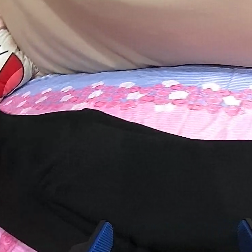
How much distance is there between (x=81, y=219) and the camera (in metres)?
0.187

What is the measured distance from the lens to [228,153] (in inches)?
7.48

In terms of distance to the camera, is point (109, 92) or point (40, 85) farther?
point (40, 85)

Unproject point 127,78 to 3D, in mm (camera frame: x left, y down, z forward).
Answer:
(-2, -121, 528)

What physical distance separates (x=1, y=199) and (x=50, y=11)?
19.59 inches

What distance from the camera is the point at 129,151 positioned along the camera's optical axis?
0.760 feet

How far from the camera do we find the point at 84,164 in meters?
0.236

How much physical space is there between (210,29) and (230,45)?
56mm

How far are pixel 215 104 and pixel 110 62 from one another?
336 mm

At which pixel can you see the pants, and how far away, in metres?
(141, 186), 0.190 metres

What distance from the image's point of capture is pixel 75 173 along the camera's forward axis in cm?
23.1

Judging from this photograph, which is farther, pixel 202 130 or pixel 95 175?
pixel 202 130

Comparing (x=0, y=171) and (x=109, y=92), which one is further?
(x=109, y=92)

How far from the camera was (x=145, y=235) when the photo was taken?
0.148 meters

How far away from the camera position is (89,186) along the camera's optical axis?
211 millimetres

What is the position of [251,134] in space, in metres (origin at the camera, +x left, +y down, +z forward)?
(-0.174, 0.007, 0.258)

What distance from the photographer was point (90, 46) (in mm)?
555

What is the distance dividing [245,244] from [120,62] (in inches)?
21.24
